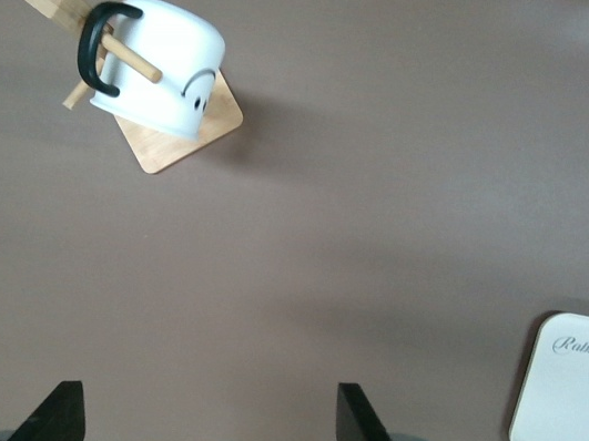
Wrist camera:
How wide must the gripper open to fit around the cup? In millimeters, please. Answer: 101 millimetres
What distance is there between the black loop handle at 102,12 and the cup at 173,39? In millimeters, please. Answer: 50 millimetres
